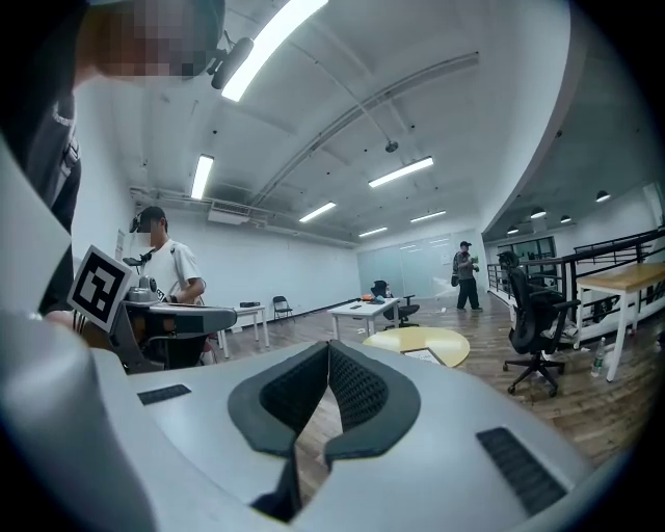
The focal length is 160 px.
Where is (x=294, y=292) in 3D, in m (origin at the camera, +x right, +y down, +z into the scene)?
(-1.187, 0.934, 5.097)

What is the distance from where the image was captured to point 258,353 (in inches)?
90.33

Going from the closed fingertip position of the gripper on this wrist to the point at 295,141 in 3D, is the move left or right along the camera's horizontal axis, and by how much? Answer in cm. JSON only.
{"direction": "left", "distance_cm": 58.3}

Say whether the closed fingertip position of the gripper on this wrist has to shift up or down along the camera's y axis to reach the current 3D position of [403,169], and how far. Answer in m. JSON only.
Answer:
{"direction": "up", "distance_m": 1.663}

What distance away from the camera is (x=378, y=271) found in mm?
6777

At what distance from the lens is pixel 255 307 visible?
2.603 meters

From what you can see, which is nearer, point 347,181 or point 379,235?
point 347,181

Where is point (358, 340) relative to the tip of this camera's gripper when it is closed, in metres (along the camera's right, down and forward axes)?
(0.521, 1.312, 2.532)

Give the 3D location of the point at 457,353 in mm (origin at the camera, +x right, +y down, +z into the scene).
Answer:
(594, 418, 555)

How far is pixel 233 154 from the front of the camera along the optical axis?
7.240 feet

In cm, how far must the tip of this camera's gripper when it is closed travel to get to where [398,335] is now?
106.1

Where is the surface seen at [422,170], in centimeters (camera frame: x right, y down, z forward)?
(244.3, -248.5, 346.5)

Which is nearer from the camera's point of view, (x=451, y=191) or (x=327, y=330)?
(x=327, y=330)

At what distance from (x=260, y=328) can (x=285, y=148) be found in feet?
13.570

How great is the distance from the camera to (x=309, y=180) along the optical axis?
12.152 ft

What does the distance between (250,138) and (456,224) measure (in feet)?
21.755

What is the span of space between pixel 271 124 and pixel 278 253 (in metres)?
3.636

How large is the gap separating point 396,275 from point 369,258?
148.3 centimetres

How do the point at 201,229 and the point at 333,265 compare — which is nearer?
the point at 201,229

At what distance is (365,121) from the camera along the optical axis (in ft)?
6.813

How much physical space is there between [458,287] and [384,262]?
10.119ft

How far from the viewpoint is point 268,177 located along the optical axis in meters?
3.044

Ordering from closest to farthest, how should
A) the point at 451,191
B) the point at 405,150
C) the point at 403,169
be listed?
the point at 403,169 → the point at 405,150 → the point at 451,191

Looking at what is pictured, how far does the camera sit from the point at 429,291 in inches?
212.07

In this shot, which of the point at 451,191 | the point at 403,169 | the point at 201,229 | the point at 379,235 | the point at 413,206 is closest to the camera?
the point at 403,169

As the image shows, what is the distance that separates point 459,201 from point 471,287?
141.59 inches

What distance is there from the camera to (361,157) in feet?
9.897
